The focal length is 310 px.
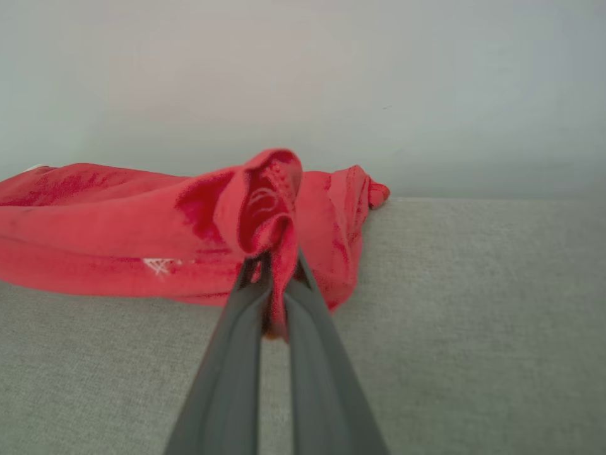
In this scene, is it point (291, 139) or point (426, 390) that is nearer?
point (426, 390)

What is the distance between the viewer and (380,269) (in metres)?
0.223

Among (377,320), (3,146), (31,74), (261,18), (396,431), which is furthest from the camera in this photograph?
(3,146)

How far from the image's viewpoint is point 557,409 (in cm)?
16.3

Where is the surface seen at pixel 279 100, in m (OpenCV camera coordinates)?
(-0.025, -0.140, 0.339)

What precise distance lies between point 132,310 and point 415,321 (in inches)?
7.68

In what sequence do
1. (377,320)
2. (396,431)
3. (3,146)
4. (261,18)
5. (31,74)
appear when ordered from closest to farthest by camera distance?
(396,431)
(377,320)
(261,18)
(31,74)
(3,146)

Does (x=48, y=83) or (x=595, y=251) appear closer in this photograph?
(x=595, y=251)

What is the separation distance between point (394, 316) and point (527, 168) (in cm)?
30.8

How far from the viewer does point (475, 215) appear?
0.248 m

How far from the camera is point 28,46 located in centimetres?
30.1

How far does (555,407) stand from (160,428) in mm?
209

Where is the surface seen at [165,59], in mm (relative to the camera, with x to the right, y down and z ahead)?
(-143, -176, 307)

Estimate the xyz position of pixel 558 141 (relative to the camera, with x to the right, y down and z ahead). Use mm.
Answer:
(279, -94, 358)

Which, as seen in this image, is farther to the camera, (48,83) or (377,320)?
(48,83)

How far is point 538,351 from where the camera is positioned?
0.594ft

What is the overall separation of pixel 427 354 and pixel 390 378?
2.6 cm

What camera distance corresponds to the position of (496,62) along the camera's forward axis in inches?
11.68

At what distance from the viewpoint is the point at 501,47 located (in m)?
0.285

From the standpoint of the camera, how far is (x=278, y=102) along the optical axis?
342mm

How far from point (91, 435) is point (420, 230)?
25.5cm

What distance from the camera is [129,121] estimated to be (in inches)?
14.72
